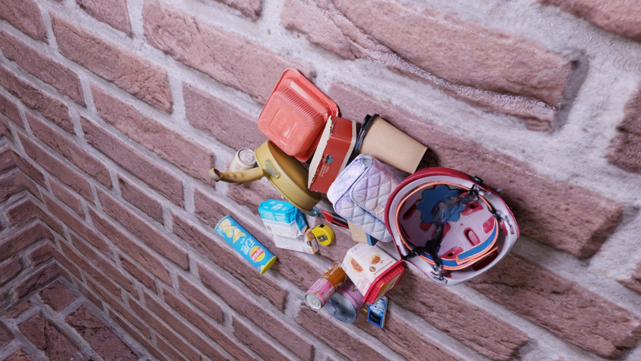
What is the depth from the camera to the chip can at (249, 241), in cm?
146.1
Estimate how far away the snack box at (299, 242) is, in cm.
133.1
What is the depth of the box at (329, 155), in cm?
100.7
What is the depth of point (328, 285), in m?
1.205
